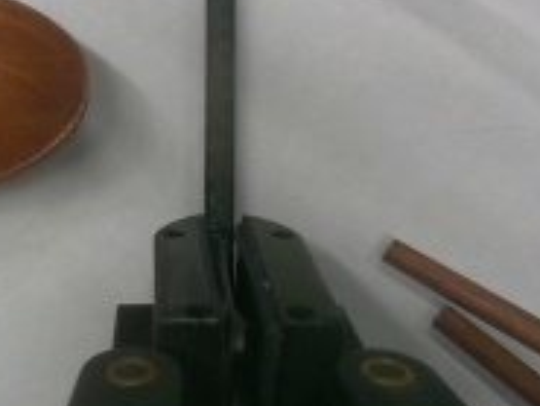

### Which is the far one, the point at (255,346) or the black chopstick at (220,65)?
Comparing the black chopstick at (220,65) and the point at (255,346), the more distant object is the black chopstick at (220,65).

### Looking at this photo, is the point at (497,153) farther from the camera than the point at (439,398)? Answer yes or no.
Yes

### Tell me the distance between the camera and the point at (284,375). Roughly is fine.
The point at (284,375) appears at a camera distance of 7 cm.

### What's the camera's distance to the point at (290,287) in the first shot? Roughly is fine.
The point at (290,287) in the first shot lies at roughly 8 cm from the camera.

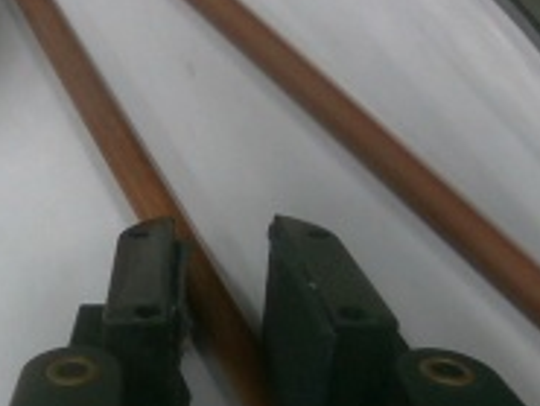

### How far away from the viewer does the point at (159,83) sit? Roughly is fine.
The camera sees the point at (159,83) at a depth of 12 cm.

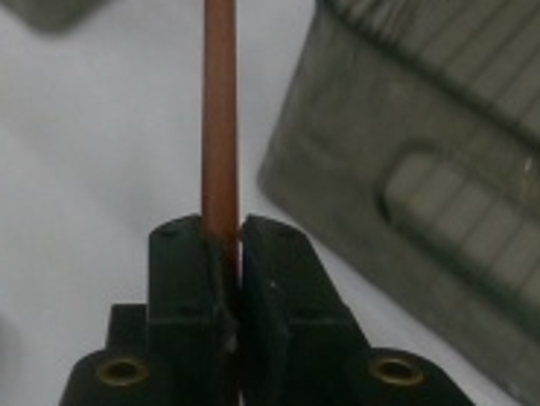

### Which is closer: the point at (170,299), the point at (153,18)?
Weighing the point at (170,299) against the point at (153,18) for camera distance, the nearer is the point at (170,299).

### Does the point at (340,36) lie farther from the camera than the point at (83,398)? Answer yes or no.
Yes

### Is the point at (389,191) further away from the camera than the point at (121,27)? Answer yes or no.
No

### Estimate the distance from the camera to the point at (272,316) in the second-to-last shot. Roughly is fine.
Measured from the camera, the point at (272,316) in the second-to-last shot is 9 cm away.

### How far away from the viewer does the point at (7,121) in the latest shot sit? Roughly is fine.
The point at (7,121) in the latest shot is at a depth of 20 cm.

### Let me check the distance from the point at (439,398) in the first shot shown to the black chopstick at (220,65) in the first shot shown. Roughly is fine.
From the point at (439,398) in the first shot shown to the black chopstick at (220,65) in the first shot shown it is 8 cm.

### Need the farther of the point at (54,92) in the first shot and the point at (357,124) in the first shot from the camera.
Of the point at (54,92) in the first shot and the point at (357,124) in the first shot, the one sitting further away is the point at (357,124) in the first shot.

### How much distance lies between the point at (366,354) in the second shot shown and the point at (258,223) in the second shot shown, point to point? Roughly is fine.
The direct distance between the point at (366,354) in the second shot shown and the point at (258,223) in the second shot shown works out to 5 cm.

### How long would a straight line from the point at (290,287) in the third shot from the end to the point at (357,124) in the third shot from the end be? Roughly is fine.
In the real scene, the point at (290,287) in the third shot from the end and the point at (357,124) in the third shot from the end are separated by 5 cm, point to point.

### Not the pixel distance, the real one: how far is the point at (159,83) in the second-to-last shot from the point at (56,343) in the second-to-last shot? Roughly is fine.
The direct distance between the point at (159,83) in the second-to-last shot and the point at (56,343) in the second-to-last shot works out to 5 cm.

